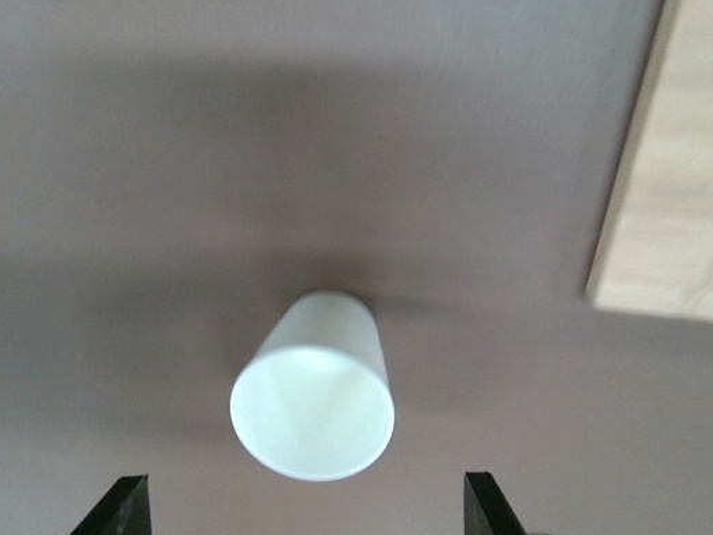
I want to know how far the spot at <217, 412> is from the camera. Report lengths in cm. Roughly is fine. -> 35
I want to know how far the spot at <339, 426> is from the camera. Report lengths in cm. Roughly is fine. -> 27
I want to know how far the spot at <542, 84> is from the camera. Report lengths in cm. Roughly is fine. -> 26
